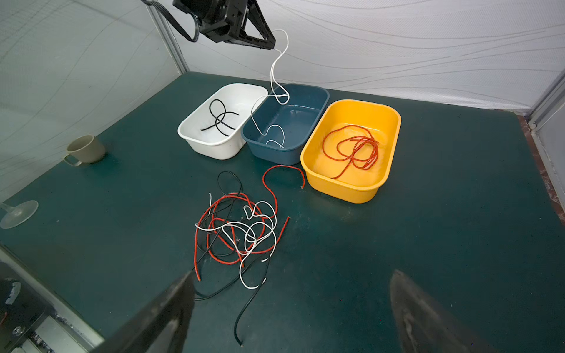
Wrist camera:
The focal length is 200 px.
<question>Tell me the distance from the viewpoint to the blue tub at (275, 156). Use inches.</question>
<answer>Estimated at 17.1in.</answer>
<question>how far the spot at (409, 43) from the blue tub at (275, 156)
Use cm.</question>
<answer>Approximately 44.0cm.</answer>
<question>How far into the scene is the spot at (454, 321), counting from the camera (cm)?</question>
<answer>Roughly 6.6cm from the viewpoint.</answer>
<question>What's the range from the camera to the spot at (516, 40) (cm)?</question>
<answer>Depth: 42.7cm.</answer>
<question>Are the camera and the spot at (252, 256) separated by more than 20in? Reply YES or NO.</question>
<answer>NO</answer>
